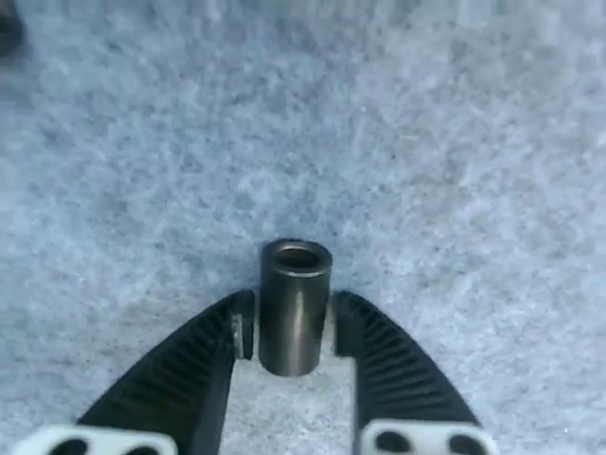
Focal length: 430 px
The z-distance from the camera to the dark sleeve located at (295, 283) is 10.5 cm.
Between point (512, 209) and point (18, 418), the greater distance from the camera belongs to point (18, 418).
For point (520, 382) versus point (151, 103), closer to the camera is point (151, 103).
